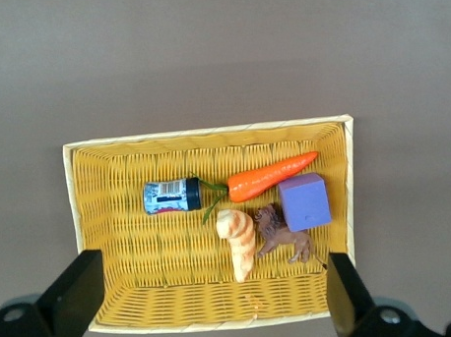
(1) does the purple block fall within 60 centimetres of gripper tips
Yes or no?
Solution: yes
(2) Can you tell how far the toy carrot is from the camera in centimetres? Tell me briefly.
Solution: The camera is 54.6 centimetres from the toy carrot.
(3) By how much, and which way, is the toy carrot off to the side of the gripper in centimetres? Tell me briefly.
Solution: 1.6 centimetres right, roughly.
